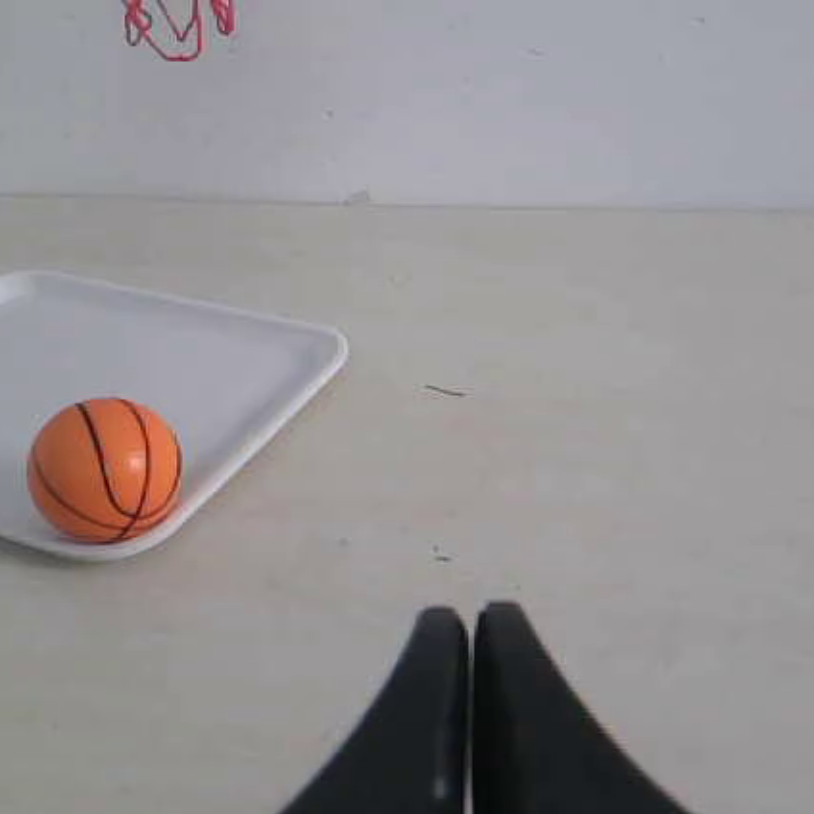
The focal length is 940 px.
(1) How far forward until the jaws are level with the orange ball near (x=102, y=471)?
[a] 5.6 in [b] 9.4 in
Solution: [b] 9.4 in
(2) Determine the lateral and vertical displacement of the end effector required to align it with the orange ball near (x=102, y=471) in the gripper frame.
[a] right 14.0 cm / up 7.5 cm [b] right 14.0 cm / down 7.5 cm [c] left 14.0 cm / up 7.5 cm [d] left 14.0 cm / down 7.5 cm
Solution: [d] left 14.0 cm / down 7.5 cm
